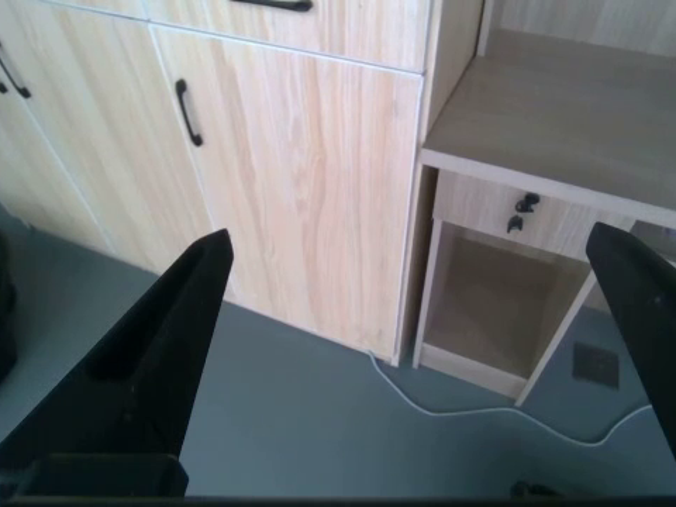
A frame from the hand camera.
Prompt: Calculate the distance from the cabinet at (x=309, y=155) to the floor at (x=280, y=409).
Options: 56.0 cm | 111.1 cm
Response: 56.0 cm

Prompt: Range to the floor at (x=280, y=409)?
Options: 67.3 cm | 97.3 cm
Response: 97.3 cm

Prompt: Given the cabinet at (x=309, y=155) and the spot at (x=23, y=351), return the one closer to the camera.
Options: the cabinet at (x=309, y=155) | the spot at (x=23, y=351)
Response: the cabinet at (x=309, y=155)

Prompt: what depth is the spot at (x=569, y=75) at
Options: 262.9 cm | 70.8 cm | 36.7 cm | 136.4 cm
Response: 70.8 cm

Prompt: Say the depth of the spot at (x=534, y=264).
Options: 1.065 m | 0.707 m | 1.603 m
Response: 1.065 m

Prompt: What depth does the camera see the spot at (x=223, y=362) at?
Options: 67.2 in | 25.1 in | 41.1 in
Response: 41.1 in

